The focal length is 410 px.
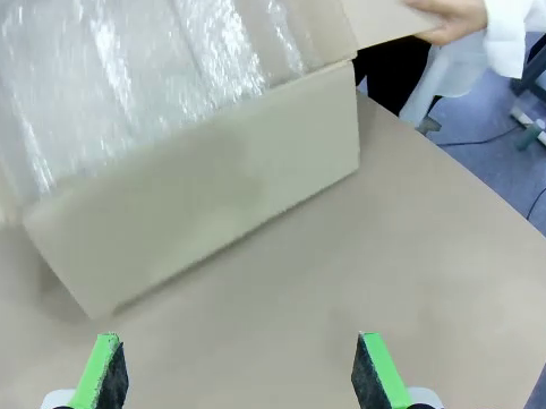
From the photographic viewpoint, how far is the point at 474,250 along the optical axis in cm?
44.8

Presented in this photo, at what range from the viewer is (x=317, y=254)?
433 mm

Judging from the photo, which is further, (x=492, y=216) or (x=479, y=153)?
(x=479, y=153)

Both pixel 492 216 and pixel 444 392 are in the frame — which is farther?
pixel 492 216

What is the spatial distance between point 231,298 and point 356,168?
202 millimetres

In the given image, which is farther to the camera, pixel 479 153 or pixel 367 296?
pixel 479 153

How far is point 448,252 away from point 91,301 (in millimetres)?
385

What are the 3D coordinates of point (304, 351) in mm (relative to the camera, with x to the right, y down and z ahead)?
(31, 147, 392)

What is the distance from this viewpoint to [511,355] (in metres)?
0.402

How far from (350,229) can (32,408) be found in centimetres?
40.2

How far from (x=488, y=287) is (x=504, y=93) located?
5.397ft

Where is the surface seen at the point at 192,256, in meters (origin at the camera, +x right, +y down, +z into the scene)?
(-0.079, 0.050, 0.393)

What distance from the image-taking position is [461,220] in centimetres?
46.2

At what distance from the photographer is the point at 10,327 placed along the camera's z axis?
37.7 cm

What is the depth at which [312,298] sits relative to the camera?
414mm

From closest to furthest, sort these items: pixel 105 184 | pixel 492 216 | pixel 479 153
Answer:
pixel 105 184 < pixel 492 216 < pixel 479 153

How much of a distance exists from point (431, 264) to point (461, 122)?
54.10 inches

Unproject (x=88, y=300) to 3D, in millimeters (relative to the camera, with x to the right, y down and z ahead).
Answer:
(-169, 86, 344)

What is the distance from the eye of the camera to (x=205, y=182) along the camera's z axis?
368 mm

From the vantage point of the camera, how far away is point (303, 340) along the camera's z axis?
39.7 cm

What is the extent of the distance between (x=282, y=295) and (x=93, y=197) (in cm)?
21.0

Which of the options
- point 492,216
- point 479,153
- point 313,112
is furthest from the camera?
point 479,153

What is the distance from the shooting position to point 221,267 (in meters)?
0.418
